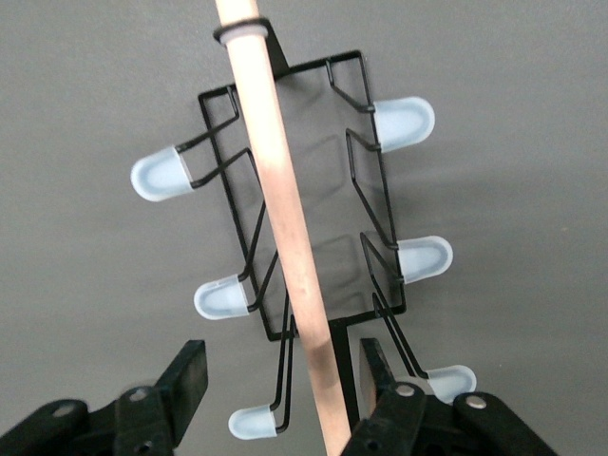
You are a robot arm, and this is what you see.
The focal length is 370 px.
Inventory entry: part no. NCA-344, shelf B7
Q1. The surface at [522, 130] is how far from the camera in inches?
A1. 11.9 in

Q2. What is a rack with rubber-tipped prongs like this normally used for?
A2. Holding cups or bottles, often to dry

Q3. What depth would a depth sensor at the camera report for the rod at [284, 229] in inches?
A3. 5.7 in

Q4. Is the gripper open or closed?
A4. It's open

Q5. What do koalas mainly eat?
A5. Koalas mainly eat eucalyptus leaves.

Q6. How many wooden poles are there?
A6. There is one wooden pole.

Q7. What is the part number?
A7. NCA-344

